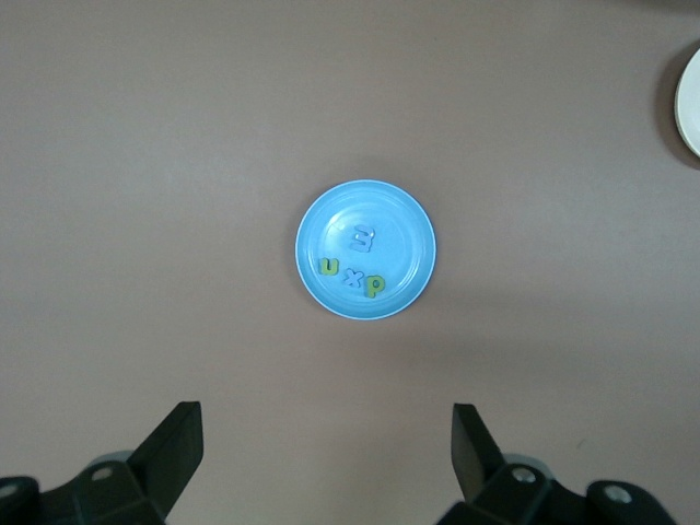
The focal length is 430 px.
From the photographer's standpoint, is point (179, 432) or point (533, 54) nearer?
point (179, 432)

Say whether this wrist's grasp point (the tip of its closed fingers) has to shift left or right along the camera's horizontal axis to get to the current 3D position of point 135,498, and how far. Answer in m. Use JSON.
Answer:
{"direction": "left", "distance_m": 0.038}

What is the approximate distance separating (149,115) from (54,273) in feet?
0.893

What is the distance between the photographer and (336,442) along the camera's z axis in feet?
2.150

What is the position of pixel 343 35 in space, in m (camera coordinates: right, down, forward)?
(-0.014, -0.330, 0.600)

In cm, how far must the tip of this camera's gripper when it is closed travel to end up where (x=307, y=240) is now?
46.5

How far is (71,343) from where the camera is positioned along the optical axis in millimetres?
630

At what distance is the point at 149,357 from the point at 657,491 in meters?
0.831

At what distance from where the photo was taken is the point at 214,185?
61.4 centimetres

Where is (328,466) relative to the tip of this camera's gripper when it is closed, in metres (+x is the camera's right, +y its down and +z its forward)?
(-0.028, 0.249, 0.494)

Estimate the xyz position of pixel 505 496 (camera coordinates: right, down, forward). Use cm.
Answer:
(3.5, 5.3, 9.7)

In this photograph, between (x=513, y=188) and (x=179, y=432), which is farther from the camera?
(x=513, y=188)

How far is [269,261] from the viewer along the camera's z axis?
627mm

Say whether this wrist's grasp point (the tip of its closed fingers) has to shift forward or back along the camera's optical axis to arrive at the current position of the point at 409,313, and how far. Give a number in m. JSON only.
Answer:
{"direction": "forward", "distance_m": 0.475}

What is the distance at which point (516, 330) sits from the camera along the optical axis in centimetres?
64.6

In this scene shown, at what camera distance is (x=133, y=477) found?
106 millimetres

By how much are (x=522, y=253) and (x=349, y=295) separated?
0.877ft

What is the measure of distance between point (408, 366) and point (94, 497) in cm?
57.8

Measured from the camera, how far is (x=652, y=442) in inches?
26.40

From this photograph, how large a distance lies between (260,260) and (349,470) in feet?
1.163

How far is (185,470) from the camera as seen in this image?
0.451 feet

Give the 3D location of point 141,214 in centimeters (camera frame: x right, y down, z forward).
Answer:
(-30.9, -7.6, 61.5)

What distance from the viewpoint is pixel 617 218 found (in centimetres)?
63.5

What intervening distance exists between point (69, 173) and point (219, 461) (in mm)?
483
